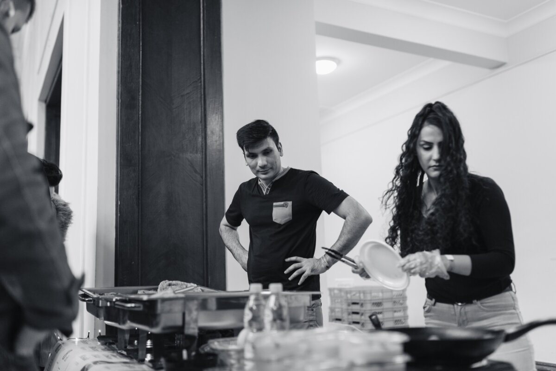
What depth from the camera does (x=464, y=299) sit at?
149 centimetres

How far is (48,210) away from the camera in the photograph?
2.89 ft

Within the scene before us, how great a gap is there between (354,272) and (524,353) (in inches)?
20.5

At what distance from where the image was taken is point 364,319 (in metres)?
4.86

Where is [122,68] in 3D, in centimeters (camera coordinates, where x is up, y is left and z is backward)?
(58, 77, -249)

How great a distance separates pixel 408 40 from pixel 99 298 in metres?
3.31

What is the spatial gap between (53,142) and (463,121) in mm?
3896

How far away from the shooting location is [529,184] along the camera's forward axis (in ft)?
13.9

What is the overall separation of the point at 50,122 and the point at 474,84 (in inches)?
159

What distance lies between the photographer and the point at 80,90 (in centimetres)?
274

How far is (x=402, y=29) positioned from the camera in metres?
4.03

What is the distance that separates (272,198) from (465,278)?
961mm

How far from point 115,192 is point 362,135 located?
4.47m

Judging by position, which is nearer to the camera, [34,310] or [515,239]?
[34,310]

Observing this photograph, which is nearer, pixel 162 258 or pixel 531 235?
pixel 162 258

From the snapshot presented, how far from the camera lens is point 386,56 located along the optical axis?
5.10m

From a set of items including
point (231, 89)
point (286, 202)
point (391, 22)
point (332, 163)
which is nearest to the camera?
point (286, 202)

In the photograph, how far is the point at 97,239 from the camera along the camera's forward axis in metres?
2.38

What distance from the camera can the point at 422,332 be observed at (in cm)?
113

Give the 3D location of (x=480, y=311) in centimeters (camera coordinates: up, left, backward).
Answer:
(-37, -59, -148)

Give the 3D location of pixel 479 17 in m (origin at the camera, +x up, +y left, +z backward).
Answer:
(1.46, -1.75, -4.38)

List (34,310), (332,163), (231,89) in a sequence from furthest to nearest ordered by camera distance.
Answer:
(332,163) > (231,89) > (34,310)

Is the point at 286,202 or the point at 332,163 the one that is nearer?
the point at 286,202
